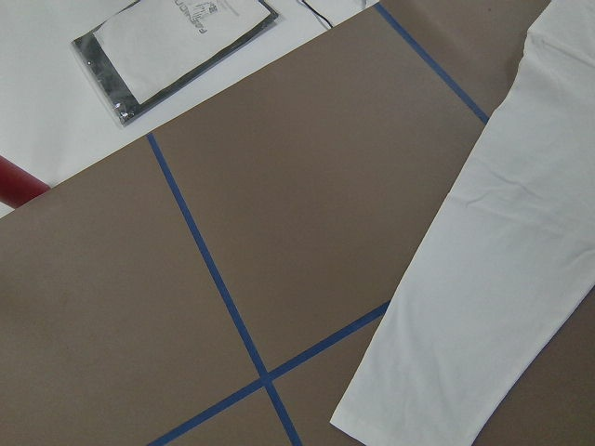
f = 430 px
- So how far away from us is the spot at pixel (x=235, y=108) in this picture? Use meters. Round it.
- Looks like 0.64 m.
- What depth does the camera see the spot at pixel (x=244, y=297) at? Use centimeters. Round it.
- It's 53 cm away.
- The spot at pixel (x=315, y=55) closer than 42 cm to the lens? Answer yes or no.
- No
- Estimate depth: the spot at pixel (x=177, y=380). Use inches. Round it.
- It's 20 in away.
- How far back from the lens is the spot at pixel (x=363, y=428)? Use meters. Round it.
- The spot at pixel (x=363, y=428) sits about 0.46 m away.
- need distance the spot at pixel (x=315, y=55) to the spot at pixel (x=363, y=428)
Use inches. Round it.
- Best guess: 20 in.
